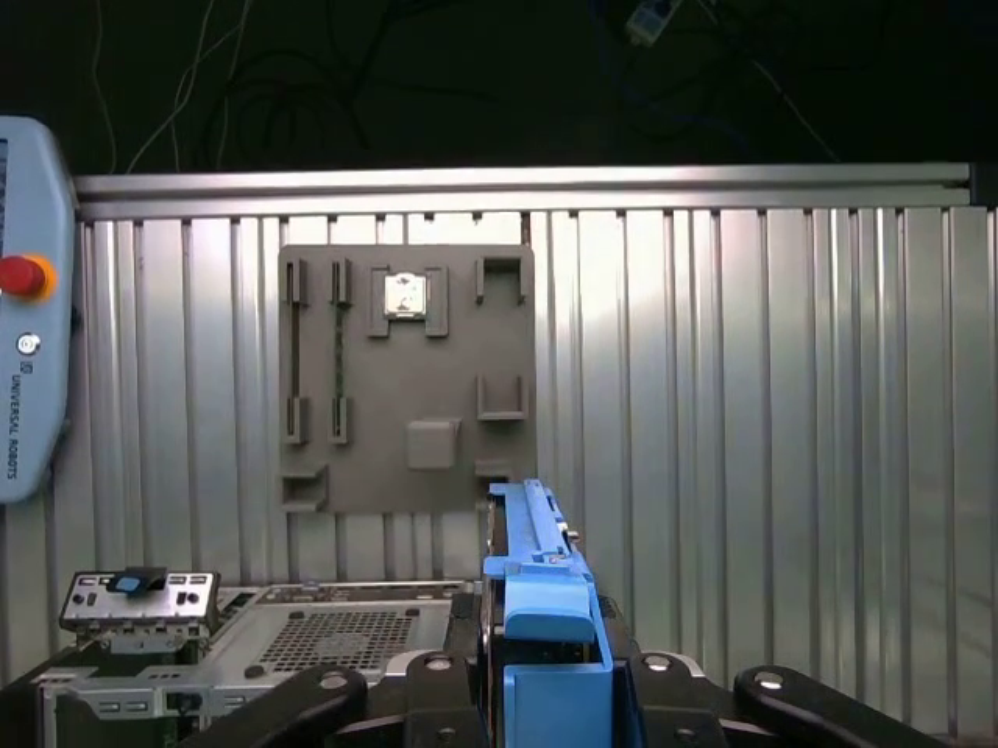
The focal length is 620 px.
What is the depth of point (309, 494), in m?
0.48
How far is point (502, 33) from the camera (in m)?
1.34
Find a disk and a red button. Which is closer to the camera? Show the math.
Disk: at (538, 599), depth ≈ 12.1 cm
Red button: at (21, 276), depth ≈ 44.8 cm
Compare the depths: 12.1 < 44.8
Closer: disk
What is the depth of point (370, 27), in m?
1.34
